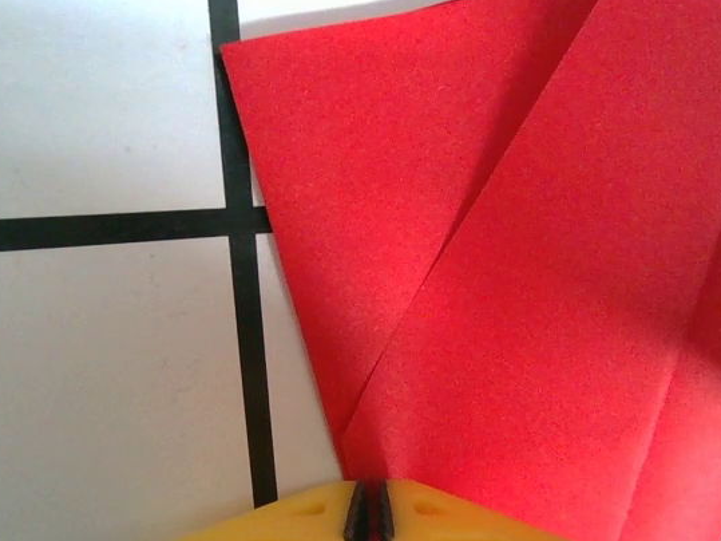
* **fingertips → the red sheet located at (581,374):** 4.8 cm
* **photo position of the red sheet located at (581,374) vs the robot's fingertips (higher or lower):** higher
